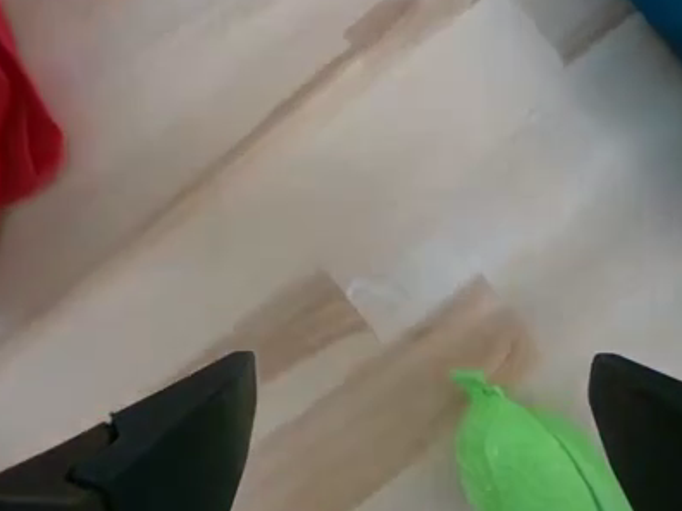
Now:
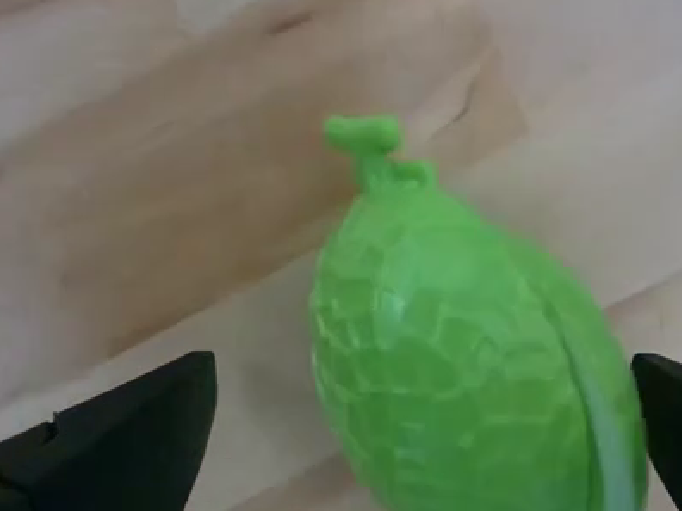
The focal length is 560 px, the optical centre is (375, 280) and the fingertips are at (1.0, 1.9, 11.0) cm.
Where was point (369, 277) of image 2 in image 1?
[481, 441]
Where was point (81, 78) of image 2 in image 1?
[337, 374]
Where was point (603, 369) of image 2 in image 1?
[594, 470]
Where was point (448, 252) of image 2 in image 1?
[514, 426]
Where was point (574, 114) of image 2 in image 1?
[569, 345]
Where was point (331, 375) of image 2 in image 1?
[473, 486]
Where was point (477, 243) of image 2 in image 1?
[526, 421]
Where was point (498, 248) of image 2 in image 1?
[536, 422]
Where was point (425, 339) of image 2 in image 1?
[510, 465]
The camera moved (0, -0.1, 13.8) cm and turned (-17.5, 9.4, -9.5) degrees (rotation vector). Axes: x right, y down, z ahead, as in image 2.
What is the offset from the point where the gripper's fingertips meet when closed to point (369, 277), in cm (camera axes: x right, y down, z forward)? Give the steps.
Match in image 1: (481, 441)
Lens distortion: small
Corrected for the turn = (481, 441) rotated by (17.5, -9.4, 9.5) degrees = (373, 272)
Parallax in y = 272 - 277 = -5 px, too small to triangulate
Depth by eye: about 9.0 cm
Right of the camera = (x - centre x) * depth / focal length = (369 - 375) * 9.0 / 560 = -0.1 cm
Down from the camera = (y - centre y) * depth / focal length = (277 - 280) * 9.0 / 560 = 0.0 cm
Offset = (right, down, depth) - fingertips = (-0.1, 0.0, 9.0) - (1.0, 1.9, 11.0) = (-1.1, -1.9, -2.0) cm
Between the fingers? no
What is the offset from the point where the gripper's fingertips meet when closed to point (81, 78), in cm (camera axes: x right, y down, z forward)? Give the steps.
Match in image 1: (337, 374)
Lens distortion: small
Corrected for the turn = (337, 374) rotated by (17.5, -9.4, 9.5) degrees = (242, 187)
Parallax in x = 242 - 81 = 161 px
Pixels from centre = 242 - 375 = -133 px
Depth = (focal length * move right - pixels from centre * move ahead) / parallax = (560 * 0 - (-133) * 13.8) / 161 = (0 - (-1835.4)) / 161 = 1835.4 / 161 = 11.4 cm
Right of the camera = (x - centre x) * depth / focal length = (81 - 375) * 11.4 / 560 = -6.0 cm
Down from the camera = (y - centre y) * depth / focal length = (78 - 280) * 11.4 / 560 = -4.1 cm
Offset = (right, down, depth) - fingertips = (-6.0, -4.1, 11.4) - (1.0, 1.9, 11.0) = (-7.0, -6.0, 0.4) cm
Between the fingers? no
